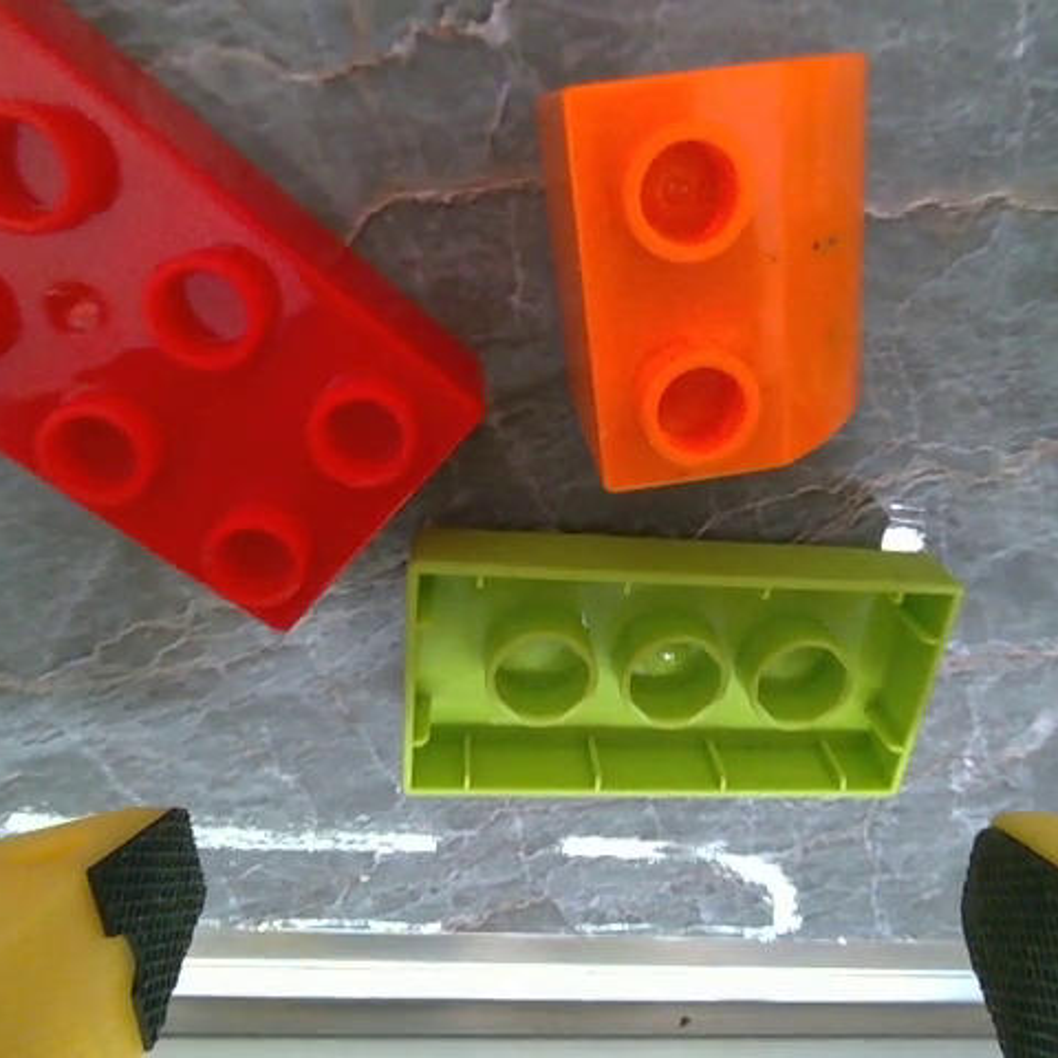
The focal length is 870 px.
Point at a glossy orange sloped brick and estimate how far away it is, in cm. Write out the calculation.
Pixel: (702, 188)
Edges: (699, 70), (747, 471)
Apparent size = √((747 − 699)² + (471 − 70)²) = 404 px
True size ≈ 3.1 cm
Depth = focal length × true size / apparent size = 870 × 3.1 / 404 = 6.7 cm
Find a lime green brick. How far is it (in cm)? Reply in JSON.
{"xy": [585, 666], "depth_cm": 10.5}
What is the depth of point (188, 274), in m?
0.07
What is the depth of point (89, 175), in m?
0.07
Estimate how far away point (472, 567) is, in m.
0.09
